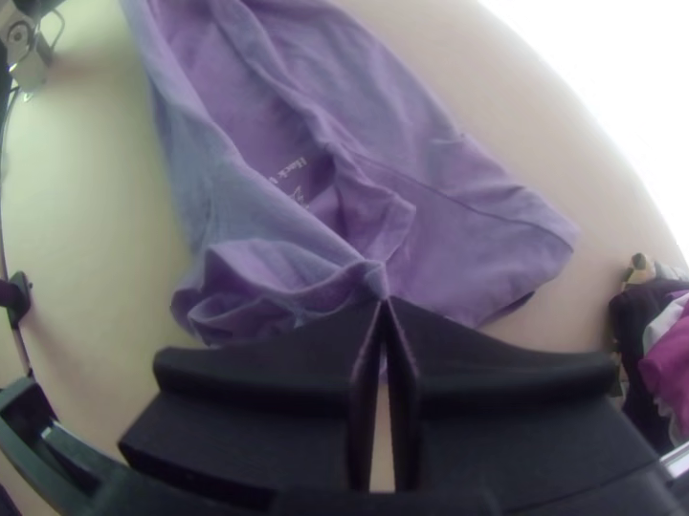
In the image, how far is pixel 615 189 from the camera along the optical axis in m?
0.303

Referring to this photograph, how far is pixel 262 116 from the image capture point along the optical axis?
274mm

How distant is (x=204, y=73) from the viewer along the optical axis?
27.9 cm

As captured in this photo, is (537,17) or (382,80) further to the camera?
(537,17)

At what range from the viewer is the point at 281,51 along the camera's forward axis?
29.1cm

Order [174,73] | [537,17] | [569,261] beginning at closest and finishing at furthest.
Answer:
[174,73]
[569,261]
[537,17]

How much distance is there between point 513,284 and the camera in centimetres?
23.1

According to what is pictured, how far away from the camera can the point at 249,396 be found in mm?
41

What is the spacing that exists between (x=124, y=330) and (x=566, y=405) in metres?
0.292

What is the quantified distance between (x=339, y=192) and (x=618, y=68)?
2.007 feet

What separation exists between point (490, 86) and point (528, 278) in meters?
0.236

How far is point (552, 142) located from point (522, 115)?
48 mm

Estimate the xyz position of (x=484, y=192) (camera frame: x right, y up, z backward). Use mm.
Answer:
(121, 55, -262)

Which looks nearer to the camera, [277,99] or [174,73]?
[174,73]

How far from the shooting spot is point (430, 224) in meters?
0.259

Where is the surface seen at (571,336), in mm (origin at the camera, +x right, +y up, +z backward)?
(213, -83, -255)

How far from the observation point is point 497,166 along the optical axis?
0.272 metres

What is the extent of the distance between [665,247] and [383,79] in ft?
1.454

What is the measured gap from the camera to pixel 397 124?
271 mm

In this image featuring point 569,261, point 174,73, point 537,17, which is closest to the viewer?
point 174,73

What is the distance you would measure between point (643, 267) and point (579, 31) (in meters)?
0.496

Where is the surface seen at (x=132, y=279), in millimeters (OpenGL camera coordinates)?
(-180, -23, -237)
